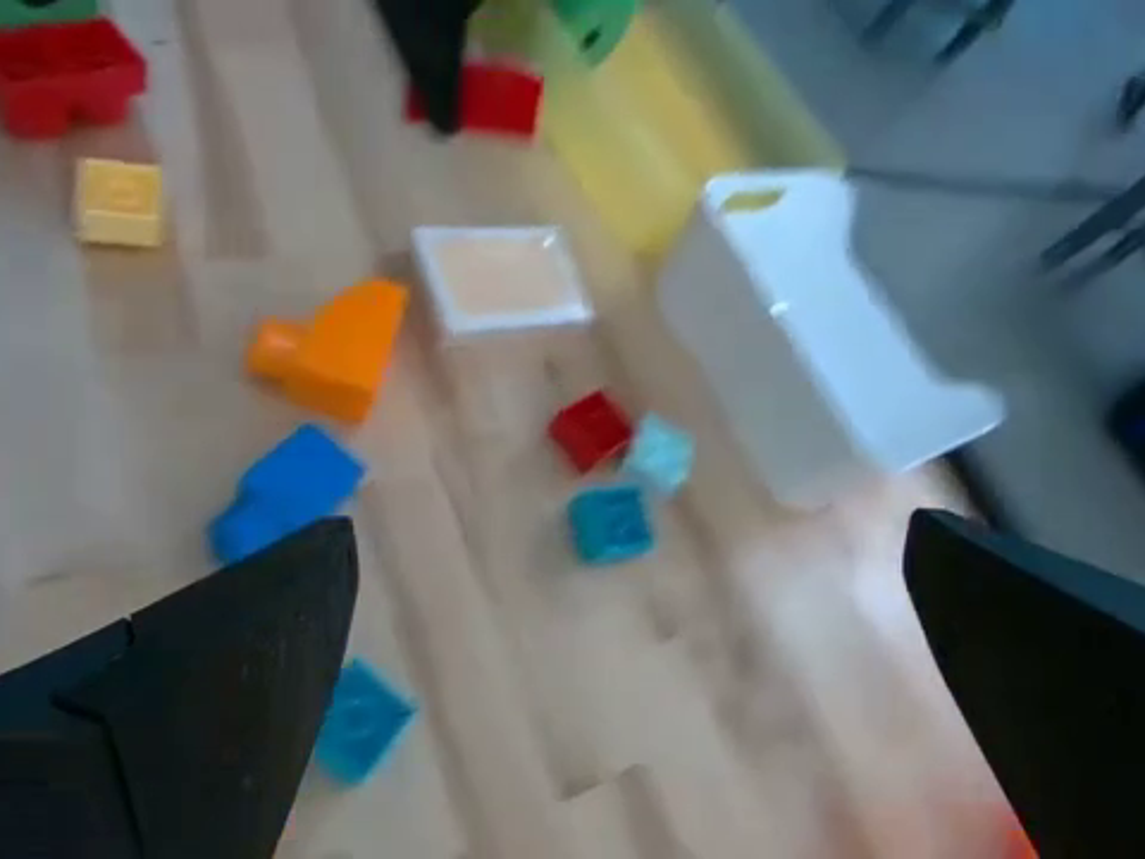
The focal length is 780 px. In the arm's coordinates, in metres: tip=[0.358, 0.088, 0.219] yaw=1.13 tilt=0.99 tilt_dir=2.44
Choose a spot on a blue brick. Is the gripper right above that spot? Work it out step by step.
Blue brick: at (373, 712)
Where the gripper would land: (371, 790)
Gap right in the picture ≈ -0.006 m
Gap up in the picture ≈ 0.023 m
Picture right, in the arm's axes = (cos(yaw), sin(yaw)) = (cos(1.13), sin(1.13)) = (0.427, 0.904)
Picture up, in the arm's axes = (-sin(yaw), cos(yaw)) = (-0.904, 0.427)
Move = gap right * picture right + gap up * picture up = -0.006 * (0.427, 0.904) + 0.023 * (-0.904, 0.427) = (-0.023, 0.004) m
New position = tip + move = (0.358, 0.088) + (-0.023, 0.004) = (0.335, 0.092) m
Distance to move = sqrt((-0.023)^2 + 0.004^2) = 0.023 m
Lined up (within 0.02 m)? 0.023 >= 0.02, so no
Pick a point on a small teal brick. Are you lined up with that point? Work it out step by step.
Small teal brick: at (611, 538)
Where the gripper would land: (371, 790)
Gap right in the picture ≈ 0.094 m
Gap up in the picture ≈ 0.115 m
Picture right, in the arm's axes = (cos(yaw), sin(yaw)) = (cos(1.13), sin(1.13)) = (0.427, 0.904)
Picture up, in the arm's axes = (-sin(yaw), cos(yaw)) = (-0.904, 0.427)
Move = gap right * picture right + gap up * picture up = 0.094 * (0.427, 0.904) + 0.115 * (-0.904, 0.427) = (-0.064, 0.134) m
New position = tip + move = (0.358, 0.088) + (-0.064, 0.134) = (0.294, 0.222) m
Distance to move = sqrt((-0.064)^2 + 0.134^2) = 0.148 m
Lined up (within 0.02 m)? 0.148 >= 0.02, so no
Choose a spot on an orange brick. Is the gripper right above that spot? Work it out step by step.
Orange brick: at (325, 359)
Where the gripper would land: (371, 790)
Gap right in the picture ≈ -0.050 m
Gap up in the picture ≈ 0.163 m
Picture right, in the arm's axes = (cos(yaw), sin(yaw)) = (cos(1.13), sin(1.13)) = (0.427, 0.904)
Picture up, in the arm's axes = (-sin(yaw), cos(yaw)) = (-0.904, 0.427)
Move = gap right * picture right + gap up * picture up = -0.050 * (0.427, 0.904) + 0.163 * (-0.904, 0.427) = (-0.169, 0.024) m
New position = tip + move = (0.358, 0.088) + (-0.169, 0.024) = (0.189, 0.112) m
Distance to move = sqrt((-0.169)^2 + 0.024^2) = 0.171 m
Lined up (within 0.02 m)? 0.171 >= 0.02, so no
